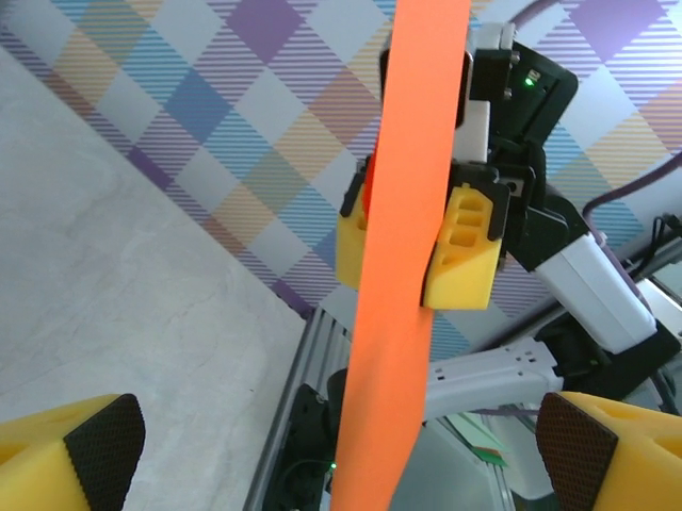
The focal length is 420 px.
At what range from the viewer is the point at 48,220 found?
48.0 cm

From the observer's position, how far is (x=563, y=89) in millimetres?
270

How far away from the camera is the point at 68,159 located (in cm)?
56.9

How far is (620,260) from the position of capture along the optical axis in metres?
0.691

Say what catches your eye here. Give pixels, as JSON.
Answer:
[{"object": "sheet", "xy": [400, 320]}]

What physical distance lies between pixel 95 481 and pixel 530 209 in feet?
0.962

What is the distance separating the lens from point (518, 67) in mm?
250

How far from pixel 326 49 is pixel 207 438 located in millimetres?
565

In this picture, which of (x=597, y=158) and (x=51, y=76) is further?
(x=51, y=76)

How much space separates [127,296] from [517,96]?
456 millimetres

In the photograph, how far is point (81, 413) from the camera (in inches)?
3.11

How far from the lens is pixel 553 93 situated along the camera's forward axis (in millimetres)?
269

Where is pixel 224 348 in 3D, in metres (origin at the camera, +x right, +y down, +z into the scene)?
(-0.147, 0.122, 0.557)

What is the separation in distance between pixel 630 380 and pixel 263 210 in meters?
0.583

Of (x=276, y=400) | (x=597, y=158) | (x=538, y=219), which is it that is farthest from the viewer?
(x=597, y=158)

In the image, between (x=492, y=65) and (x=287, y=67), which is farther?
(x=287, y=67)

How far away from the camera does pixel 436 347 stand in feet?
2.616

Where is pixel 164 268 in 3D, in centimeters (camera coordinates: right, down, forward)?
(-23.3, 1.6, 57.0)
